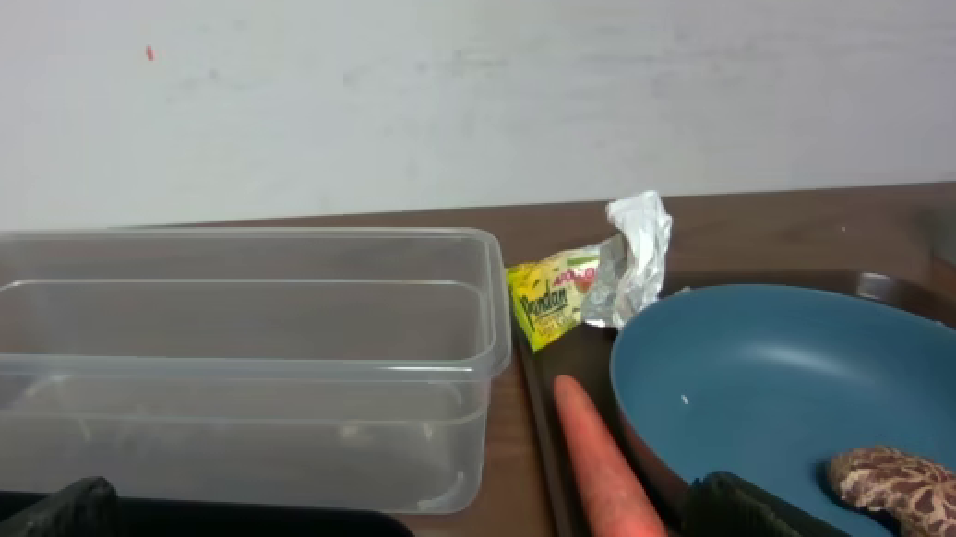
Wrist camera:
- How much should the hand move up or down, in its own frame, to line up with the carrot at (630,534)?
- Down by 12.3 cm.
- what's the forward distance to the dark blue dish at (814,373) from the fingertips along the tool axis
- 22.3 cm.
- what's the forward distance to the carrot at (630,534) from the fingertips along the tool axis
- 10.5 cm.
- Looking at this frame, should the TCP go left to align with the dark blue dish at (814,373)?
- No.
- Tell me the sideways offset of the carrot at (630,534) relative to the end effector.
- Right by 9.2 cm.
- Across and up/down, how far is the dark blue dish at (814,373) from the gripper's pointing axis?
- Right by 24.0 cm / down by 12.4 cm.
